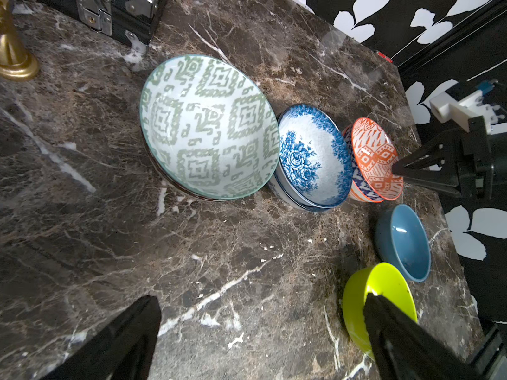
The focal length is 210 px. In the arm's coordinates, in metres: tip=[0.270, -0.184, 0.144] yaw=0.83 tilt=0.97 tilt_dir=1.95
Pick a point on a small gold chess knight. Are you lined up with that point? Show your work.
Small gold chess knight: pixel (14, 67)
Going straight down, the gripper lands at: (186, 288)
Error right in the image ~ -0.152 m
Error up in the image ~ 0.152 m
Image right, in the arm's axes = (cos(yaw), sin(yaw)) = (cos(0.83), sin(0.83)) = (0.675, 0.738)
Image up, in the arm's axes = (-sin(yaw), cos(yaw)) = (-0.738, 0.675)
Move = error right * image right + error up * image up = -0.152 * (0.675, 0.738) + 0.152 * (-0.738, 0.675) = (-0.215, -0.010) m
Target = tip + move = (0.270, -0.184) + (-0.215, -0.010) = (0.055, -0.194) m
Distance to move = sqrt((-0.215)**2 + (-0.010)**2) = 0.215 m
Lined up (within 0.02 m)? 0.215 >= 0.02, so no
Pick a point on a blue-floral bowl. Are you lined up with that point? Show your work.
Blue-floral bowl: pixel (314, 156)
Going straight down, the gripper lands at: (186, 288)
Error right in the image ~ 0.142 m
Error up in the image ~ 0.150 m
Image right, in the arm's axes = (cos(yaw), sin(yaw)) = (cos(0.83), sin(0.83)) = (0.675, 0.738)
Image up, in the arm's axes = (-sin(yaw), cos(yaw)) = (-0.738, 0.675)
Move = error right * image right + error up * image up = 0.142 * (0.675, 0.738) + 0.150 * (-0.738, 0.675) = (-0.015, 0.206) m
Target = tip + move = (0.270, -0.184) + (-0.015, 0.206) = (0.255, 0.022) m
Distance to move = sqrt((-0.015)**2 + 0.206**2) = 0.207 m
Lined up (within 0.02 m)? 0.207 >= 0.02, so no
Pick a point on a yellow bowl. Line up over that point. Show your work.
Yellow bowl: pixel (382, 280)
Going straight down, the gripper lands at: (186, 288)
Error right in the image ~ 0.258 m
Error up in the image ~ 0.002 m
Image right, in the arm's axes = (cos(yaw), sin(yaw)) = (cos(0.83), sin(0.83)) = (0.675, 0.738)
Image up, in the arm's axes = (-sin(yaw), cos(yaw)) = (-0.738, 0.675)
Move = error right * image right + error up * image up = 0.258 * (0.675, 0.738) + 0.002 * (-0.738, 0.675) = (0.173, 0.192) m
Target = tip + move = (0.270, -0.184) + (0.173, 0.192) = (0.443, 0.008) m
Distance to move = sqrt(0.173**2 + 0.192**2) = 0.258 m
Lined up to begin with (within 0.02 m)? 0.258 >= 0.02, so no
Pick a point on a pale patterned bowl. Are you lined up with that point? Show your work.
Pale patterned bowl: pixel (208, 122)
Going straight down, the gripper lands at: (186, 288)
Error right in the image ~ -0.005 m, after correcting for the viewing angle (in raw pixels, the point is right of the landing spot)
Error up in the image ~ 0.147 m
Image right, in the arm's axes = (cos(yaw), sin(yaw)) = (cos(0.83), sin(0.83)) = (0.675, 0.738)
Image up, in the arm's axes = (-sin(yaw), cos(yaw)) = (-0.738, 0.675)
Move = error right * image right + error up * image up = -0.005 * (0.675, 0.738) + 0.147 * (-0.738, 0.675) = (-0.112, 0.096) m
Target = tip + move = (0.270, -0.184) + (-0.112, 0.096) = (0.158, -0.088) m
Distance to move = sqrt((-0.112)**2 + 0.096**2) = 0.148 m
Lined up (within 0.02 m)? 0.148 >= 0.02, so no
